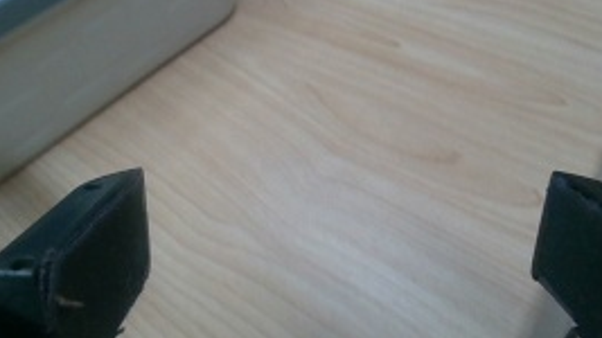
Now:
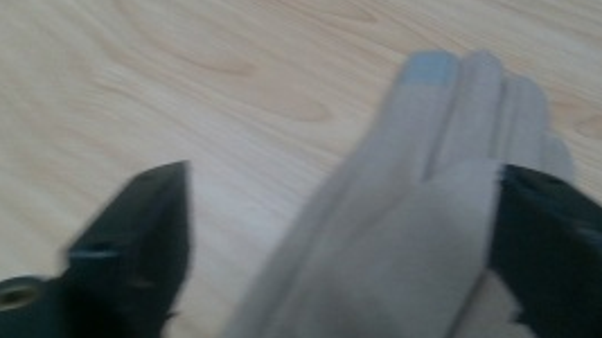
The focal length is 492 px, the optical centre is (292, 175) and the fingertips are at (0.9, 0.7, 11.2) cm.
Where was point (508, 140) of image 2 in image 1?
out of view
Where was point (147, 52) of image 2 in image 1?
[359, 144]
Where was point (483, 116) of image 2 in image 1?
out of view
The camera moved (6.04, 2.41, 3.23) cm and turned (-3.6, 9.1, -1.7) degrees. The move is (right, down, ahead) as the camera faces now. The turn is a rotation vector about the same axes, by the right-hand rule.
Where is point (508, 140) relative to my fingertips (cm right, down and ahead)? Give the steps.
Same point in image 1: out of view, so can't triangulate
Estimated depth: about 18.0 cm
Right of the camera = (x - centre x) * depth / focal length = (508 - 292) * 18.0 / 492 = 7.9 cm
Down from the camera = (y - centre y) * depth / focal length = (140 - 175) * 18.0 / 492 = -1.3 cm
Offset = (right, down, depth) - fingertips = (7.9, -1.3, 18.0) - (0.9, 0.7, 11.2) = (7.0, -2.0, 6.8) cm
Between the fingers? no
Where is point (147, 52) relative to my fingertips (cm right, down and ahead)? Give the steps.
Same point in image 1: (359, 144)
Lens distortion: small
With the camera's turn undone = (359, 144) rotated by (3.6, -9.1, 1.7) degrees = (282, 114)
Shift in x = 282 - 147 = 135 px
Pixels from centre = 282 - 292 = -10 px
Depth = (focal length * move right - pixels from centre * move ahead) / shift = (492 * 6.04 - (-10) * 3.23) / 135 = (2971.68 - (-32.3)) / 135 = 3003.98 / 135 = 22.3 cm
Right of the camera = (x - centre x) * depth / focal length = (147 - 292) * 22.3 / 492 = -6.6 cm
Down from the camera = (y - centre y) * depth / focal length = (52 - 175) * 22.3 / 492 = -5.6 cm
Offset = (right, down, depth) - fingertips = (-6.6, -5.6, 22.3) - (0.9, 0.7, 11.2) = (-7.5, -6.3, 11.1) cm
Between the fingers? no
